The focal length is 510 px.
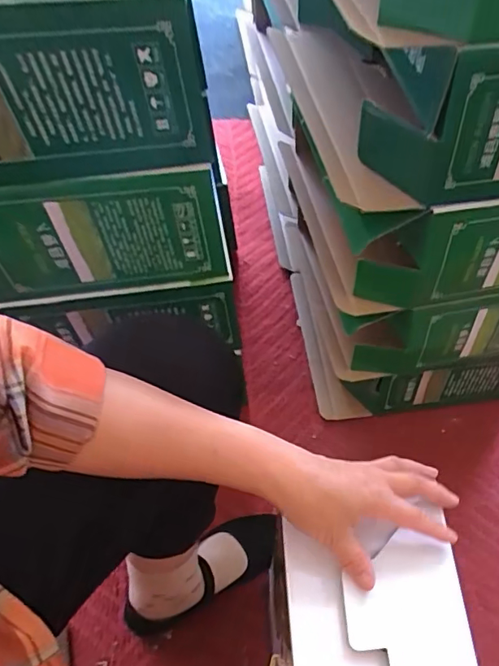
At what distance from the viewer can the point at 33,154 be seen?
1.816 ft

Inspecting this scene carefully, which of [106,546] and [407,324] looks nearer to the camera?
[106,546]

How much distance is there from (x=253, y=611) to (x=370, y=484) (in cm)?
41.1

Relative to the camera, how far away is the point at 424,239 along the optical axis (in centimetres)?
56.7

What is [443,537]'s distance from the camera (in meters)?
0.366

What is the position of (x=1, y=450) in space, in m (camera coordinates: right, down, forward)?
(-0.153, 0.081, 0.352)

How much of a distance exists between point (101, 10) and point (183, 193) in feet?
0.515

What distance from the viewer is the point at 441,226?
1.818 ft

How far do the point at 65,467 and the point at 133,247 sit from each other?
0.319m

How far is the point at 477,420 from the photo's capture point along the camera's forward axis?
0.832 meters

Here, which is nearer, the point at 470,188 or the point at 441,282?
the point at 470,188

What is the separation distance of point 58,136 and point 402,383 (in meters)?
0.536

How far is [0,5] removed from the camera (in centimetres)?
47.8

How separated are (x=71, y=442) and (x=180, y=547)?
0.230 metres

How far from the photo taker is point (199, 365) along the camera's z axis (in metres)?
0.743

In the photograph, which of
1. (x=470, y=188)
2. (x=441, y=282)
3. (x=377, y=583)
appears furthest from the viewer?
(x=441, y=282)

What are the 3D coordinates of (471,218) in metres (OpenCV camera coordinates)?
(0.241, -0.116, 0.551)

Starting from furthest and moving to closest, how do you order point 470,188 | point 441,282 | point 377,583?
point 441,282, point 470,188, point 377,583

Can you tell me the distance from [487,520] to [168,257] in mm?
598

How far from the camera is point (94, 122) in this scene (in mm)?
539

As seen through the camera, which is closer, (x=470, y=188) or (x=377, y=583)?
(x=377, y=583)

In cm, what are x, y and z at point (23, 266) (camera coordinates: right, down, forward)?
(-23.0, -5.6, 63.7)

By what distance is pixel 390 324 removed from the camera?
26.41 inches
